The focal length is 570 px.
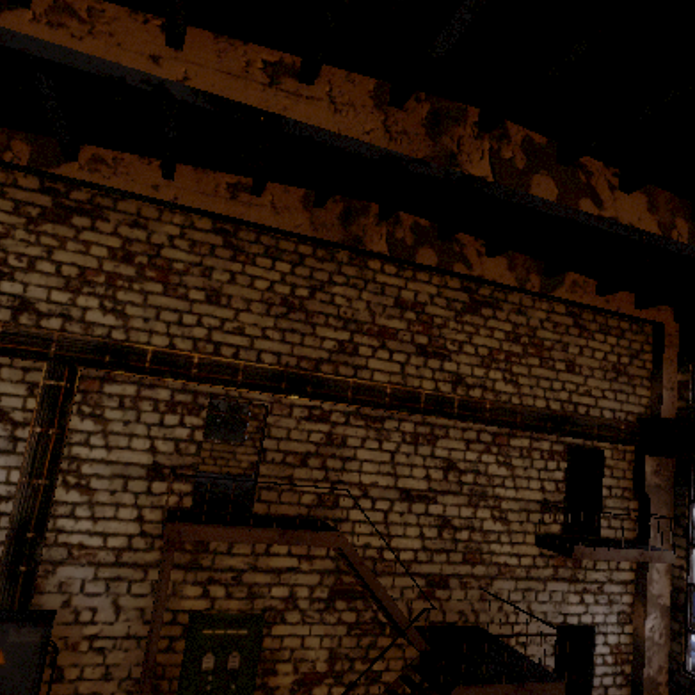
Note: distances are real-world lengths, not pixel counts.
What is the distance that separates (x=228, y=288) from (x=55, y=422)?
13.1ft

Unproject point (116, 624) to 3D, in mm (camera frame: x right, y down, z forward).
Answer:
(-4140, 5012, 10629)

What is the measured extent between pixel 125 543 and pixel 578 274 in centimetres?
1196

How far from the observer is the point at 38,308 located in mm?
10837

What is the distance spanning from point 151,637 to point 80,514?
2.61 meters

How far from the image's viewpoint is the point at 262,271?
12184 mm

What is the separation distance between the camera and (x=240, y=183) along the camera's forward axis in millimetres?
11842

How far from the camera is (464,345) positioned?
13.5m

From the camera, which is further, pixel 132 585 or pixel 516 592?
pixel 516 592

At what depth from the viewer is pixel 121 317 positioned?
11.2m

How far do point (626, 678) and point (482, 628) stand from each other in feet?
15.2

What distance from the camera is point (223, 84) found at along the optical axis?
24.6 feet

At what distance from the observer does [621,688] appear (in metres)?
13.8

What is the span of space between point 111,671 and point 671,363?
14.8m

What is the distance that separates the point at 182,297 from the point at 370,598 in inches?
290

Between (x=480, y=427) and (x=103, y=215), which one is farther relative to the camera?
(x=480, y=427)

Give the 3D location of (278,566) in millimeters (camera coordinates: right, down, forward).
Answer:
(-1360, 4399, 11598)

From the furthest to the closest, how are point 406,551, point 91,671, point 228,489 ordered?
point 228,489 → point 406,551 → point 91,671

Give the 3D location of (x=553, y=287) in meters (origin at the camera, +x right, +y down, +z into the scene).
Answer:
(5.22, -1.53, 14.00)

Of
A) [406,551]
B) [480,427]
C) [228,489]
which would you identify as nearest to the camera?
[406,551]

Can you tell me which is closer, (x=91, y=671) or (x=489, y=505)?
(x=91, y=671)

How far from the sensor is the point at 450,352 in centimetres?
1334

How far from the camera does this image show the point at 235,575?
1133cm
